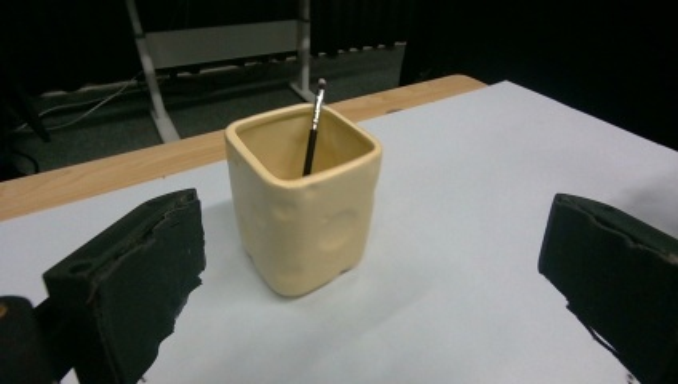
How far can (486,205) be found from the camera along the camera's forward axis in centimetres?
36.0

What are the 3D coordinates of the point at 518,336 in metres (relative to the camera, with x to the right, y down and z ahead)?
(0.129, 0.104, 0.249)

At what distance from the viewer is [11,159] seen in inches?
48.74

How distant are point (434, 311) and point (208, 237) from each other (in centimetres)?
19.4

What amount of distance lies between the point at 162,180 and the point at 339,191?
9.21 inches

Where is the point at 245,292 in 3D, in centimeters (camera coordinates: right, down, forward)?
(-7.0, 7.5, 26.0)

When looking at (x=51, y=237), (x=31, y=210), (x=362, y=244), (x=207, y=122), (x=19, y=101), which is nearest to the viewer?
(x=362, y=244)

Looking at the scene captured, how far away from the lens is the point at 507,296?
0.899ft

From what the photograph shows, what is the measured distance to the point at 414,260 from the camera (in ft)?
0.973

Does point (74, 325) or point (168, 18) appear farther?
point (168, 18)

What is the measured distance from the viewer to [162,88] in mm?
1869

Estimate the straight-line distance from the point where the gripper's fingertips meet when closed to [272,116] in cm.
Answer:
15.5

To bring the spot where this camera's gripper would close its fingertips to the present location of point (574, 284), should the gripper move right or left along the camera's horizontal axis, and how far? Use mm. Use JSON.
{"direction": "right", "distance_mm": 44}

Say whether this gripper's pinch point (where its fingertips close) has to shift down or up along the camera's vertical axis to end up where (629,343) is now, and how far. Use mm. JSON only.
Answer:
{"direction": "down", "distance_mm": 22}

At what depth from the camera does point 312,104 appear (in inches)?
10.25

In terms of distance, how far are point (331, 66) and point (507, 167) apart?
6.617ft

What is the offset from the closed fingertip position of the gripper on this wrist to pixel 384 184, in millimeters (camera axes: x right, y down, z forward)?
(39, -15, 261)

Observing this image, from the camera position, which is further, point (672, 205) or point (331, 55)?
point (331, 55)

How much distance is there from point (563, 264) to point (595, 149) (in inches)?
19.23

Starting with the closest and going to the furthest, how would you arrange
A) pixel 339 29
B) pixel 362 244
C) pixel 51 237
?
pixel 362 244 < pixel 51 237 < pixel 339 29

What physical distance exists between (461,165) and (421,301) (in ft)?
0.668

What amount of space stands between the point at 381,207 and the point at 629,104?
94.6 centimetres

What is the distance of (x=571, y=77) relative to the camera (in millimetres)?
1027

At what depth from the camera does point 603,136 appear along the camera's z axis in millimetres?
494

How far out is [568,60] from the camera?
1025mm

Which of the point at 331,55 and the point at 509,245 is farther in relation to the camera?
the point at 331,55

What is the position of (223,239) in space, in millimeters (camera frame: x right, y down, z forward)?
(-100, 40, 299)
